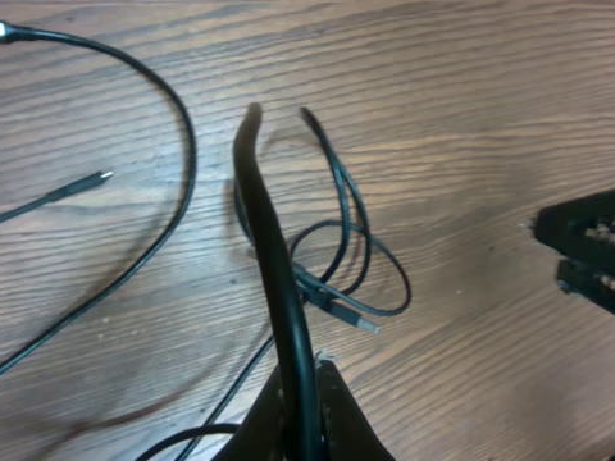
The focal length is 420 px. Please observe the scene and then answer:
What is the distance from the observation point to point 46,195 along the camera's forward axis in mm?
262

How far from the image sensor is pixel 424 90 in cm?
36.7

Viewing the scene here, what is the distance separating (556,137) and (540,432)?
29.8cm

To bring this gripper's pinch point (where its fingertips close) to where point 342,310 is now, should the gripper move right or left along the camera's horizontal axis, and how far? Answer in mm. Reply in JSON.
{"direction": "right", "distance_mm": 27}

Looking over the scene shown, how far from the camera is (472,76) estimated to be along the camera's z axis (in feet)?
1.27

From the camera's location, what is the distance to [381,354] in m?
0.34

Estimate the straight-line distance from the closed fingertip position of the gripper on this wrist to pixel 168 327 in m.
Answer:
0.21

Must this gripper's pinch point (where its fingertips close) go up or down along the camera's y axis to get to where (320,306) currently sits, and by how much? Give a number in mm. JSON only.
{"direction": "down", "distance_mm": 24}

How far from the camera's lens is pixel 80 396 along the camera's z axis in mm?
265

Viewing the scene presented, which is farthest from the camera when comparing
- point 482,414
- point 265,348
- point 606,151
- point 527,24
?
point 606,151

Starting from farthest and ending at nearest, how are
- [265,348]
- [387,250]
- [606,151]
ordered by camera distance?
[606,151] → [387,250] → [265,348]

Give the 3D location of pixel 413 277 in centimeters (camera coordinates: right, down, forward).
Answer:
(9.1, 4.0, 35.7)

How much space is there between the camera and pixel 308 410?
6.8 cm

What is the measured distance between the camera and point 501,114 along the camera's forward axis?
398mm

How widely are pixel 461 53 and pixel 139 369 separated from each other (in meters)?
0.38

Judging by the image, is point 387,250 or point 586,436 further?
point 586,436

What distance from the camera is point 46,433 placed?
0.846 feet

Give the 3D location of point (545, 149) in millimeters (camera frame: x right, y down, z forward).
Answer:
(242, -83, 418)

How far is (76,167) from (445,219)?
0.959ft

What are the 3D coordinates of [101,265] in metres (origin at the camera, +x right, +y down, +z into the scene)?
(-0.134, 0.023, 0.272)

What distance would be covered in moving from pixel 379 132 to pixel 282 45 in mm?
104

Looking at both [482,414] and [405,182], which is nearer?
[405,182]

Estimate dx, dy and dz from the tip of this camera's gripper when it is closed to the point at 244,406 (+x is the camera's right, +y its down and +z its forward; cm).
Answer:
(-4.6, 9.4, 20.7)

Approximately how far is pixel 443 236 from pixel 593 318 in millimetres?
215

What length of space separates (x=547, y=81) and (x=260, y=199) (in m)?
0.45

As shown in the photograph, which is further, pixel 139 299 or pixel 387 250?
pixel 387 250

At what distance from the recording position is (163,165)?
0.943 feet
